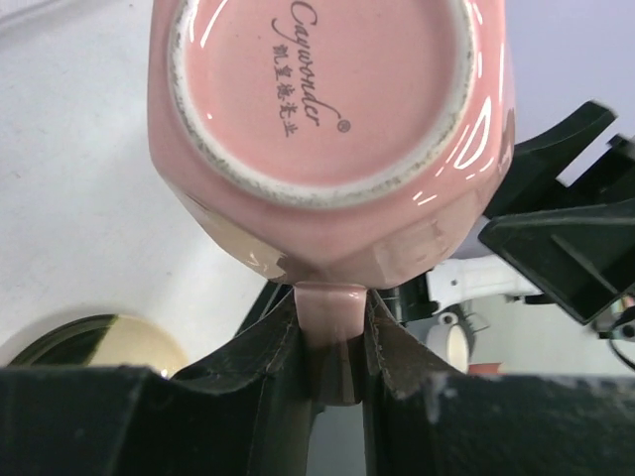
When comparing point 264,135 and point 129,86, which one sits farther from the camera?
point 129,86

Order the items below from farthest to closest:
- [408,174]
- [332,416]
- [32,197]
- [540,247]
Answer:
[332,416]
[32,197]
[540,247]
[408,174]

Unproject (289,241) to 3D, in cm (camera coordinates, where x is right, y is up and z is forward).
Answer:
(-0.6, -0.1, 9.0)

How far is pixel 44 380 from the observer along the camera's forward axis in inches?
1.38

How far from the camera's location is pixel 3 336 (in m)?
0.29

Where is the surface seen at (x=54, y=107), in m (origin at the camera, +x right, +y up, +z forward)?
(-0.193, 0.096, 0.331)

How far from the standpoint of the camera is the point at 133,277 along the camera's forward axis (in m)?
0.36

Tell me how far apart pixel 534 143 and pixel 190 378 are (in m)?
0.26

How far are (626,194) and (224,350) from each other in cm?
24.0

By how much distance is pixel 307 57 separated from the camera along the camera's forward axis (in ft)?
0.29

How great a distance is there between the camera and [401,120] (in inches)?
3.28

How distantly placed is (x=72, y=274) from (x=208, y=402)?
32.5 centimetres

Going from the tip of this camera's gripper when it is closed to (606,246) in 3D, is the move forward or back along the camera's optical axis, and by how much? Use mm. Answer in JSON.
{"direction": "forward", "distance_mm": 55}

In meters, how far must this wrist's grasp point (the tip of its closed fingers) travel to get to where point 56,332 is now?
0.24

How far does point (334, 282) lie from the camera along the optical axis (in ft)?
0.33

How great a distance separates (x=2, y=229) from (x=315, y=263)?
11.29 inches

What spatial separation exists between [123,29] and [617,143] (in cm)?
39.8

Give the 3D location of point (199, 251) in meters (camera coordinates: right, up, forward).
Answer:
(-0.110, -0.013, 0.416)

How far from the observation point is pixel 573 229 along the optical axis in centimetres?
20.0

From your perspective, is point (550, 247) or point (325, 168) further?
point (550, 247)

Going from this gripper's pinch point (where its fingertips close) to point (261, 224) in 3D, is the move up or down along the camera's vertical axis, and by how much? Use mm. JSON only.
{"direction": "up", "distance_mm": 21}

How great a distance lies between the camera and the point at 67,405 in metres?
0.03

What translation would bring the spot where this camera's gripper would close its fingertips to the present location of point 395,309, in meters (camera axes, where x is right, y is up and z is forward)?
(0.074, -0.056, 0.291)

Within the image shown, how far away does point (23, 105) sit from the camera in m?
0.32

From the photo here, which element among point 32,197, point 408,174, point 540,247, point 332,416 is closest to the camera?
point 408,174

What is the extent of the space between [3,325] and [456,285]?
40.4 cm
